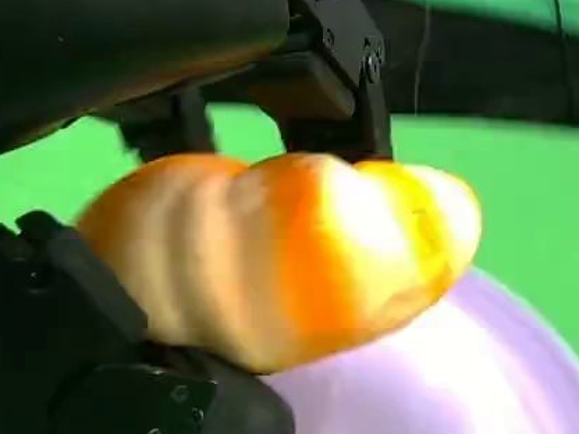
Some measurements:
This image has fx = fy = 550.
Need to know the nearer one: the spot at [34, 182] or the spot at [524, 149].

spot at [34, 182]

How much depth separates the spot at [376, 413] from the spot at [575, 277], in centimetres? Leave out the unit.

8.3

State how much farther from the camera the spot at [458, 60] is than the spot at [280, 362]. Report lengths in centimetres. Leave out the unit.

64.6

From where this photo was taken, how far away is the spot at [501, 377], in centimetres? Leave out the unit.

21.3

